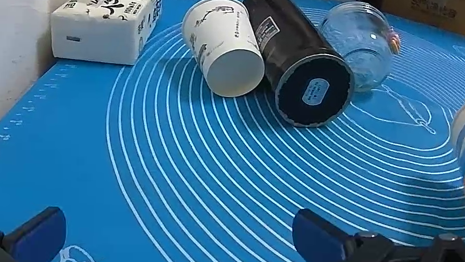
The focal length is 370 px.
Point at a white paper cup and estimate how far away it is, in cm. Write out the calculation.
Position in the image: (219, 37)
Edge pixels: (194, 56), (254, 37)
Span in pixels = sqrt((254 - 194)^2 + (56 - 37)^2) = 63 px
Actual span ≈ 5.4 cm
Depth = focal length * actual span / span in pixels = 370 * 5.4 / 63 = 31.7 cm
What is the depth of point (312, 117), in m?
0.28
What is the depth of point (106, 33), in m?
0.34
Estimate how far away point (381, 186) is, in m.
0.24
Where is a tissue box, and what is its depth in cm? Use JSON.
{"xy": [112, 30], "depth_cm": 33.6}
